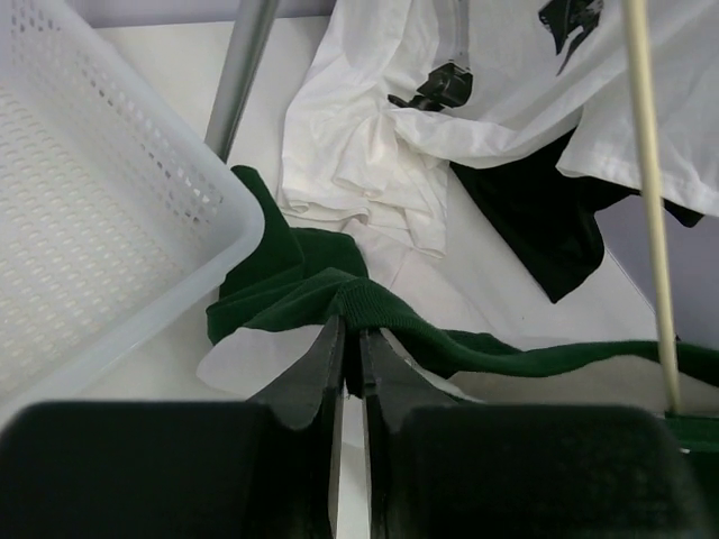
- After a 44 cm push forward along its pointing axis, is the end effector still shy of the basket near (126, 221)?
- no
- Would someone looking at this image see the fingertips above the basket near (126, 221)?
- no
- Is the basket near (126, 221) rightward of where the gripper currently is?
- no
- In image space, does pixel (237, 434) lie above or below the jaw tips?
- below
